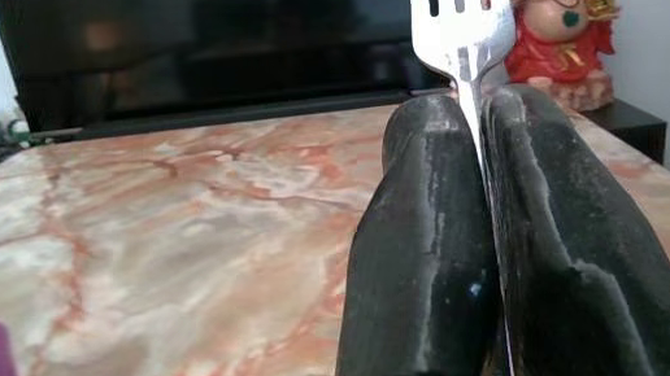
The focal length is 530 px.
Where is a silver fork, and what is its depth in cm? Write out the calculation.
Pixel: (464, 43)
Opposite edges: (412, 28), (512, 15)
Apparent span = √((512 - 412)² + (28 - 15)²) = 101 px
True span ≈ 2.3 cm
Distance from the camera = focal length · true span / apparent span = 530 · 2.3 / 101 = 12.1 cm
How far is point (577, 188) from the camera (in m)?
0.065
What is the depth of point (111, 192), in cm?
65.3
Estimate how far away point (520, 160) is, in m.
0.071
